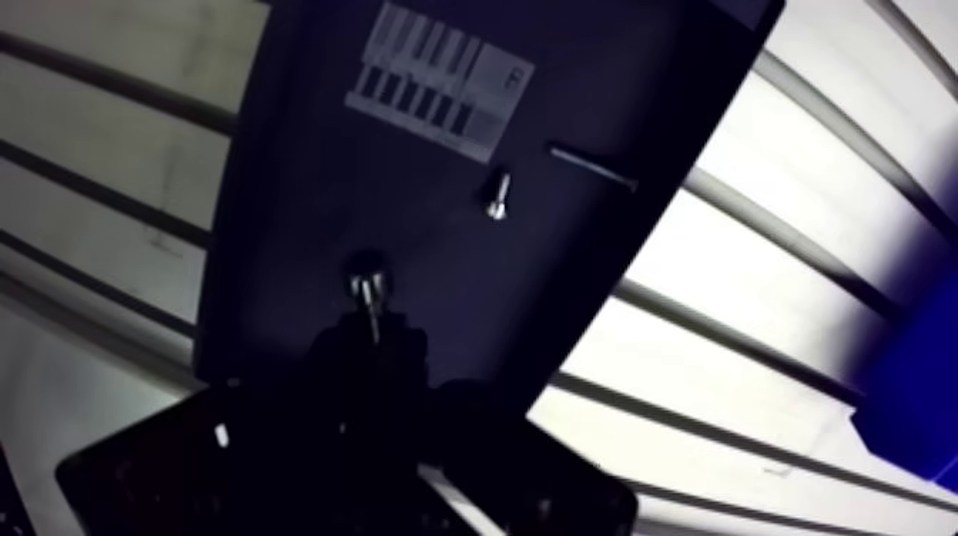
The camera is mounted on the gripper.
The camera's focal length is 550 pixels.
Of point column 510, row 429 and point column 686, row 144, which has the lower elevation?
point column 686, row 144
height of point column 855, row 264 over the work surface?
0.0 inches
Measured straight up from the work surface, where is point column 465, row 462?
3.6 inches
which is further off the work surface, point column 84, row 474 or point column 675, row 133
point column 84, row 474
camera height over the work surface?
6.9 inches
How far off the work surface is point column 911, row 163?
0.0 inches
